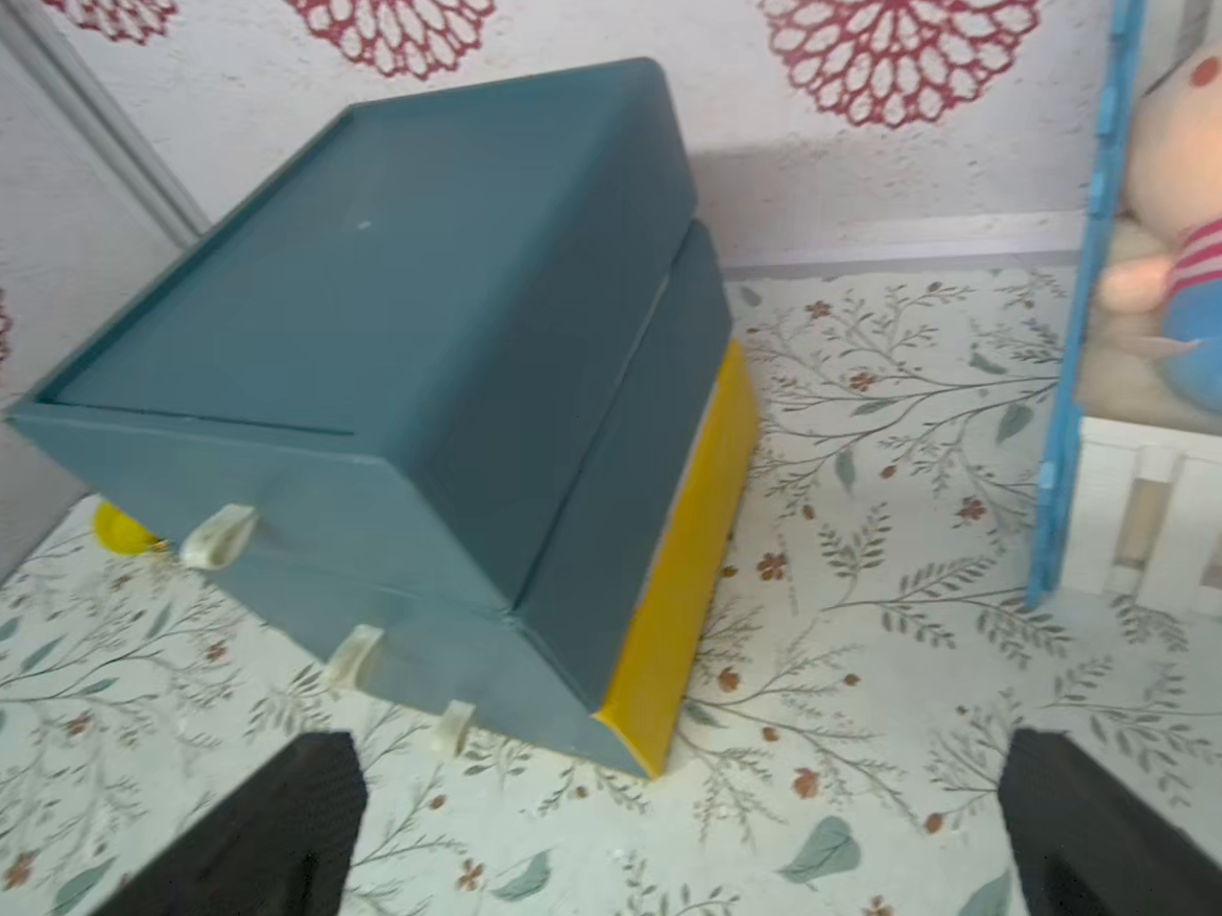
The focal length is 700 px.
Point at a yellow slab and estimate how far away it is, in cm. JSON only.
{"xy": [649, 683], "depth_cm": 30.9}
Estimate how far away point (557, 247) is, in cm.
23.8
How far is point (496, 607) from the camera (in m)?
0.226
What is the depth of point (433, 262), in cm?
24.2
